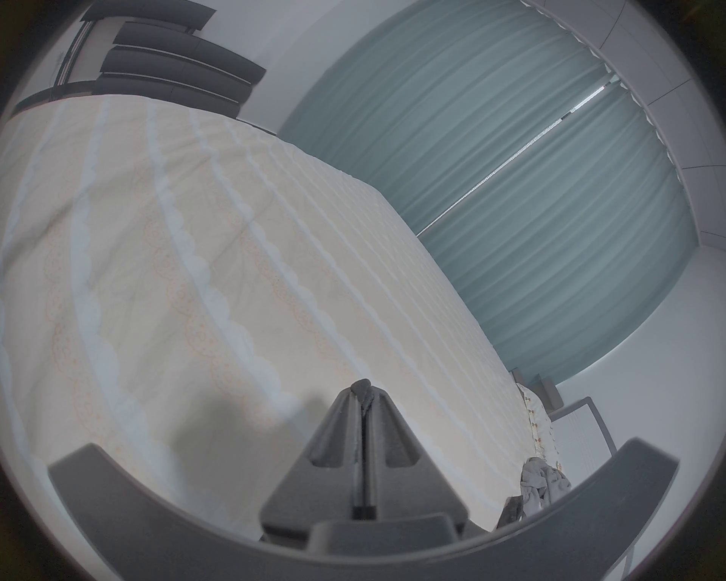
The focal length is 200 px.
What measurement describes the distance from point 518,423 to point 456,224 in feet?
3.777

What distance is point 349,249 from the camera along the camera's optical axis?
12.01 inches

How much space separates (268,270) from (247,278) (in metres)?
0.024

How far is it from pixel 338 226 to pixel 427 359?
26.2cm

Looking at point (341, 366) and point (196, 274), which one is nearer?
point (196, 274)

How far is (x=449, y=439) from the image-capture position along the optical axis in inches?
8.02

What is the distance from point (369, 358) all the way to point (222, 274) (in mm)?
153

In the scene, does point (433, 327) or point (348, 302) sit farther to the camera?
point (433, 327)

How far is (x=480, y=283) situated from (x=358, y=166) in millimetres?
1230

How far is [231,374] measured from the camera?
96 mm

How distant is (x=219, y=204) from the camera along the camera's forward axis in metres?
0.156

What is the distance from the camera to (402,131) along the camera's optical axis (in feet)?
3.734

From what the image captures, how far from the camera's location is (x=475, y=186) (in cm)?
106.1

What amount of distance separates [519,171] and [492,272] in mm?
693

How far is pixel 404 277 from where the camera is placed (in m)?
0.426

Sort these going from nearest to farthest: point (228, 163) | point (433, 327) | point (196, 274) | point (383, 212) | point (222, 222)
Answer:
1. point (196, 274)
2. point (222, 222)
3. point (228, 163)
4. point (433, 327)
5. point (383, 212)

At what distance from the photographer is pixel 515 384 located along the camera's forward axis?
973 millimetres

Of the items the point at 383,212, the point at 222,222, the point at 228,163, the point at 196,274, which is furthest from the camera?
the point at 383,212

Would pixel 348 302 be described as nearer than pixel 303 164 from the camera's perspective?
Yes

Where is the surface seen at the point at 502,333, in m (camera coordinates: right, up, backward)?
(1.026, -0.319, -1.225)

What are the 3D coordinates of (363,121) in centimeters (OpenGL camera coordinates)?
(1.1, 129.7, -121.8)

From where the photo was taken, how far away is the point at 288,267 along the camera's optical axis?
0.183 meters

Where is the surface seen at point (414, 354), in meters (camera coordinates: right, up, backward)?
(0.075, -0.092, -0.264)
